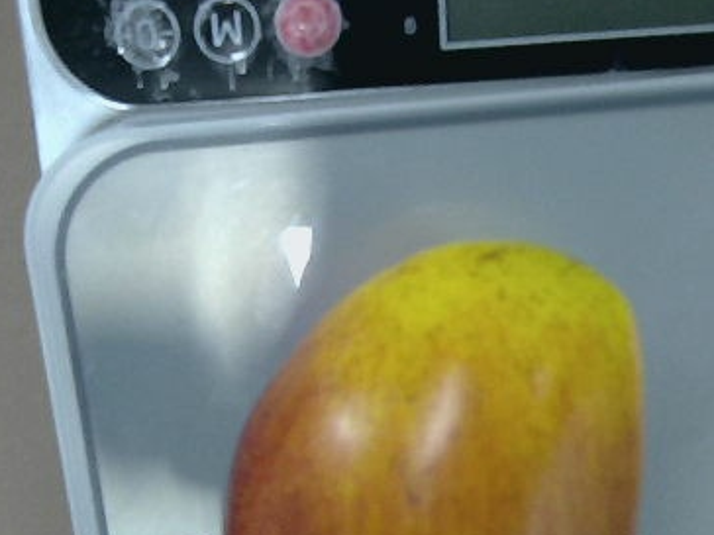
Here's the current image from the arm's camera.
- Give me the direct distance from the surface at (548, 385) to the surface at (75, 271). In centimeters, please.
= 9.8
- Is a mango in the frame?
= yes
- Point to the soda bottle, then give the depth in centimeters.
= no soda bottle visible
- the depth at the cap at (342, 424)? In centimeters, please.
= not found
